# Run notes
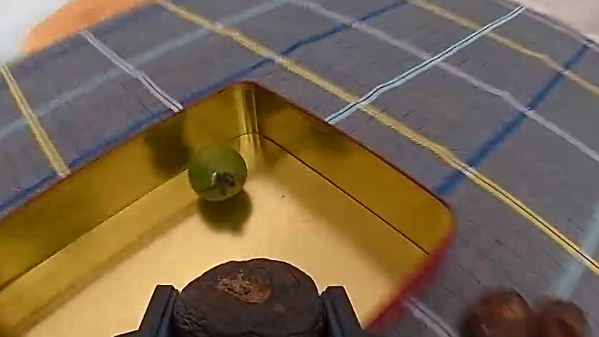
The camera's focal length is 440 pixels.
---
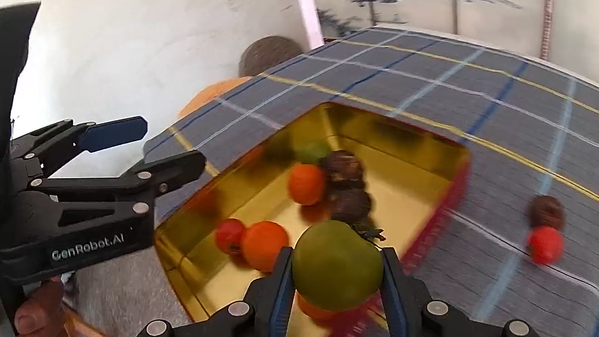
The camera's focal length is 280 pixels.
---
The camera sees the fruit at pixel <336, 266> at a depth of 9.2 centimeters.
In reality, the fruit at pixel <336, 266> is 3.4 centimeters wide.
